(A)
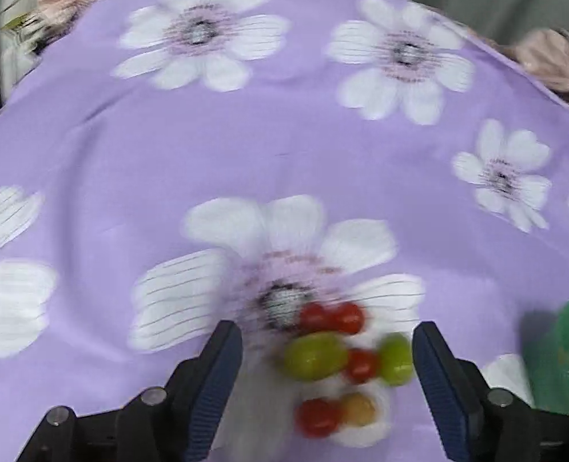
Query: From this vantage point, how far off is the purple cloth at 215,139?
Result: 0.382 metres
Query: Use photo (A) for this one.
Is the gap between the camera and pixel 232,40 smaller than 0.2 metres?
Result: Nope
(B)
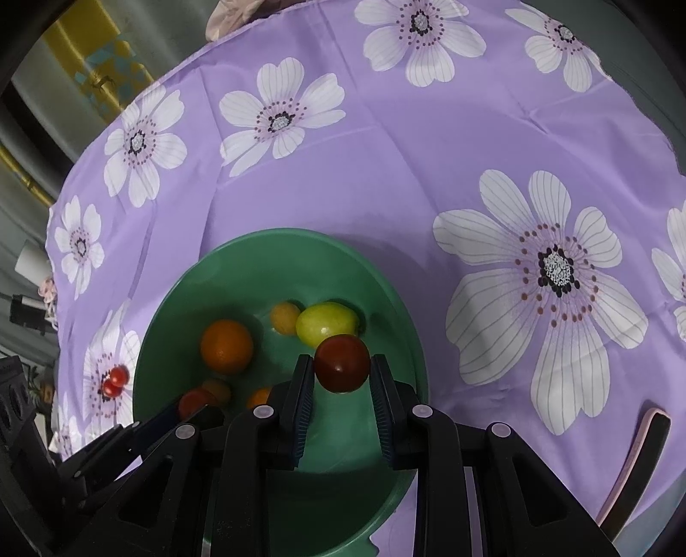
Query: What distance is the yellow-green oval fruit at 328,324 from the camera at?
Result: 0.173 metres
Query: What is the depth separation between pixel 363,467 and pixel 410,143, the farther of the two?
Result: 0.128 metres
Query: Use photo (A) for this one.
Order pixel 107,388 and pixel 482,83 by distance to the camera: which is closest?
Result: Pixel 107,388
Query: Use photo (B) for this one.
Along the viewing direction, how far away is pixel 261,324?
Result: 0.213 metres
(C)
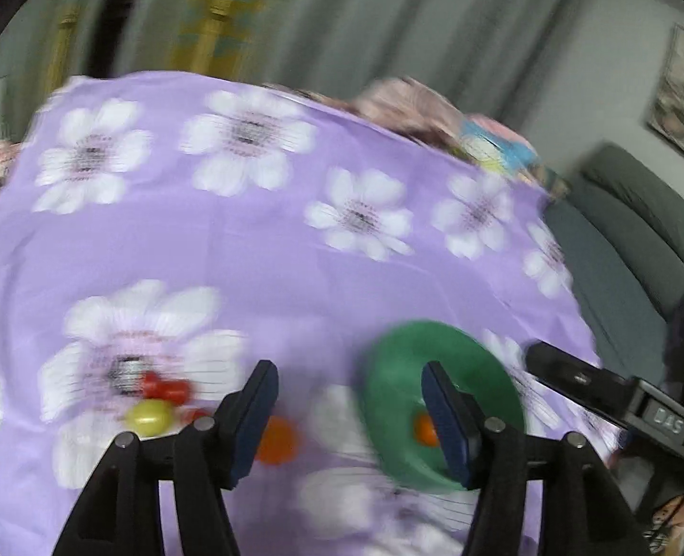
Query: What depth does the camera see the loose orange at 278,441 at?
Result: 0.210 metres
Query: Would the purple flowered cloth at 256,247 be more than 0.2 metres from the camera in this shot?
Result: Yep
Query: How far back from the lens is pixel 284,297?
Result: 0.358 metres
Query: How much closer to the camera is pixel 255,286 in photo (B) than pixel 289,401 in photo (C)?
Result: 0.069 metres
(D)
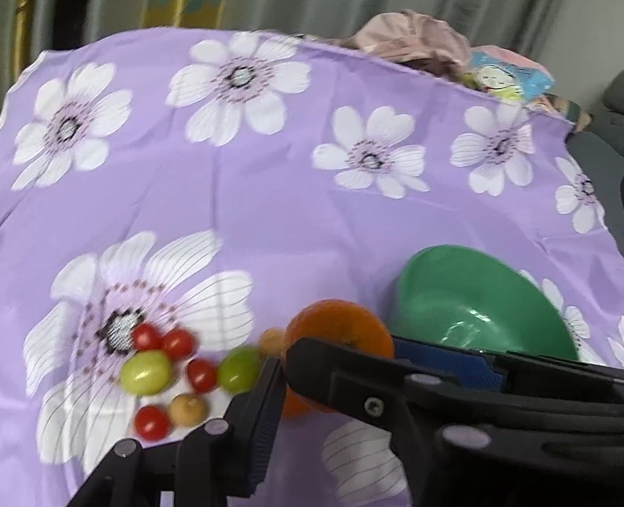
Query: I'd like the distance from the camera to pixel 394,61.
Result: 0.518 metres
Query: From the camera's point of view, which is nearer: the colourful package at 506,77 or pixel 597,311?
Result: Pixel 597,311
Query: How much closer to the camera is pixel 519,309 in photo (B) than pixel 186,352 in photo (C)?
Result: 0.090 metres
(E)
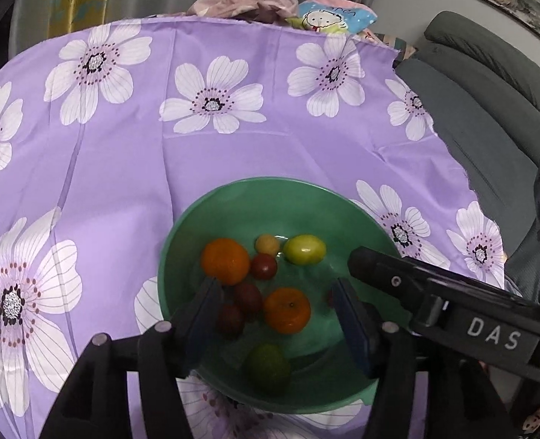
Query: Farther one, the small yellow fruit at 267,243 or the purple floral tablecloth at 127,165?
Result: The purple floral tablecloth
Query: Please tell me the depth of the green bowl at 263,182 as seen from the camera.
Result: 0.219 metres
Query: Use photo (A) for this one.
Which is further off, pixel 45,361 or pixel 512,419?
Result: Pixel 45,361
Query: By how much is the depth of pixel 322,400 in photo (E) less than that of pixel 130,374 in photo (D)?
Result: 0.085 metres
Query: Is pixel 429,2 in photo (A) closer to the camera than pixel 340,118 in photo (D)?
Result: Nope
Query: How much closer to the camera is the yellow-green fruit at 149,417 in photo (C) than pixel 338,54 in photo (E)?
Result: 0.251 metres
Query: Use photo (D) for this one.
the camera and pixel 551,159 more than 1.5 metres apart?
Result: Nope
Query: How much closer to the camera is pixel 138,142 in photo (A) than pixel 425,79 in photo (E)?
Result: 0.183 metres
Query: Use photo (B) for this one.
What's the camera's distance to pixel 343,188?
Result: 0.264 metres
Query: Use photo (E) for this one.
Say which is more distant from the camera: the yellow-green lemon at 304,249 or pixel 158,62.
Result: Pixel 158,62
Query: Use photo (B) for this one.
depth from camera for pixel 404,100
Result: 0.328 metres
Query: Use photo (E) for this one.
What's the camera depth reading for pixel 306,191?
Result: 0.232 metres
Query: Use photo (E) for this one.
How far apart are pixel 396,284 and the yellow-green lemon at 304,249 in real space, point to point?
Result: 0.146 metres
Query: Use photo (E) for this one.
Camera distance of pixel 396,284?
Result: 0.091 metres
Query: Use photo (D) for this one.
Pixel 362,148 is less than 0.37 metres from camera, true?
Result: Nope
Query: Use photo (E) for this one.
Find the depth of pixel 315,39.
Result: 0.429 metres
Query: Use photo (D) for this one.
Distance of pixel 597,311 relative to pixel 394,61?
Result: 0.656 metres
